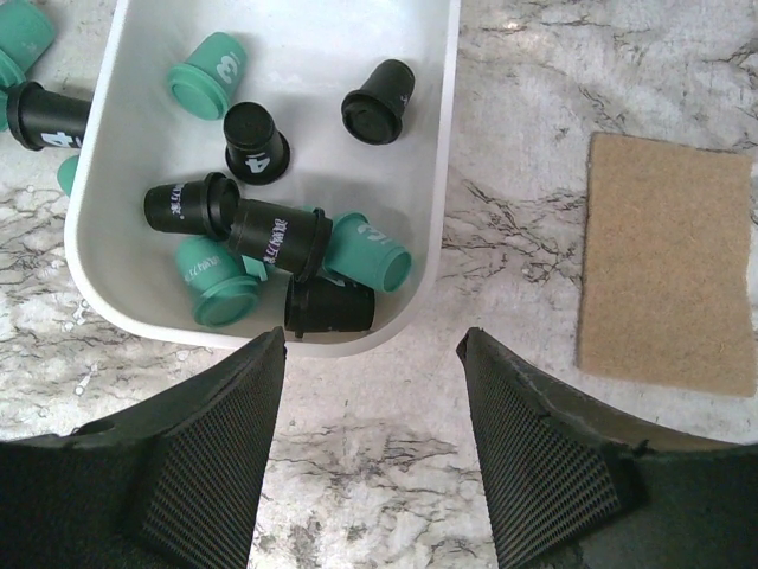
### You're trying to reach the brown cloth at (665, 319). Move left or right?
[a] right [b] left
a

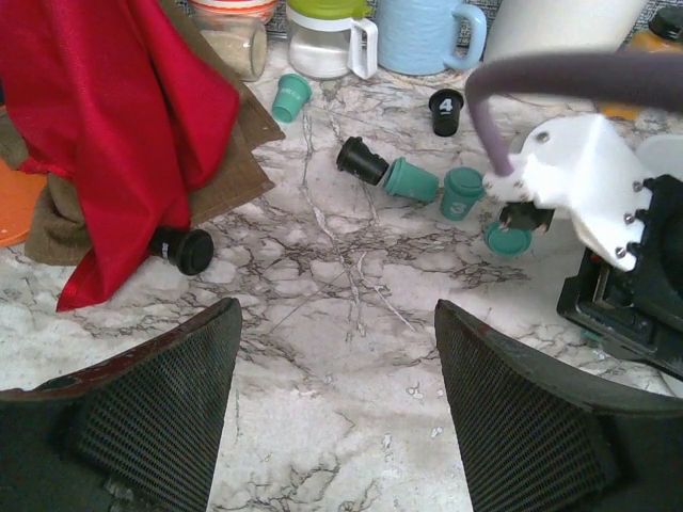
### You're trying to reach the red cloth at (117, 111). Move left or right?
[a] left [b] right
a

